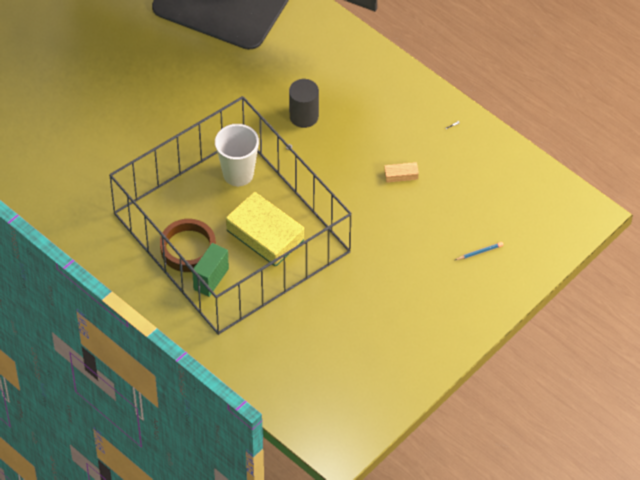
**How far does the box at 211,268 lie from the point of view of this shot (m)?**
4.14

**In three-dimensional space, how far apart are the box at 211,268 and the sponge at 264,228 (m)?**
0.13

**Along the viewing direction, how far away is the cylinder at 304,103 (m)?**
4.32

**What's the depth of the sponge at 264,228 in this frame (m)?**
4.21

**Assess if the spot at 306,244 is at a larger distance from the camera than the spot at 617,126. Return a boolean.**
False

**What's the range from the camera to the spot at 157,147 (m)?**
4.21

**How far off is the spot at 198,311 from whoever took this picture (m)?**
4.16

